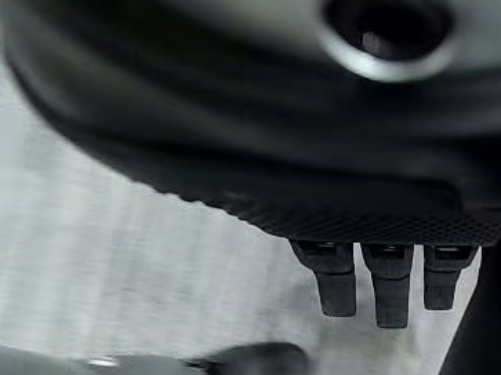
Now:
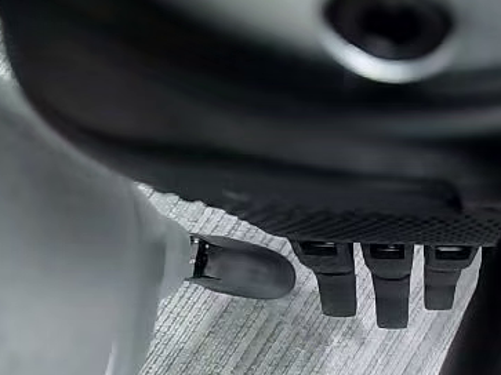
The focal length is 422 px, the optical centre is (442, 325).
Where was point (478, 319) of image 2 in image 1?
on the gripper
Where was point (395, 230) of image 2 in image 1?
on the gripper
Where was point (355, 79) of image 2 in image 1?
on the gripper
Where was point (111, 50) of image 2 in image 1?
on the gripper
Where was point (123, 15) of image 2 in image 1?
on the gripper
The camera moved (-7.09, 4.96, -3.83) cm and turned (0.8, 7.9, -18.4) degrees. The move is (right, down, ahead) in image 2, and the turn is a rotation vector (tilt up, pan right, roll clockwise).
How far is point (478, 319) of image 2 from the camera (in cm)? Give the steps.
Match in image 1: it moves with the camera, so can't triangulate
Depth ≈ 6.5 cm
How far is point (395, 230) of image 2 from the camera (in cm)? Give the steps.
Match in image 1: it moves with the camera, so can't triangulate
Depth ≈ 8.4 cm
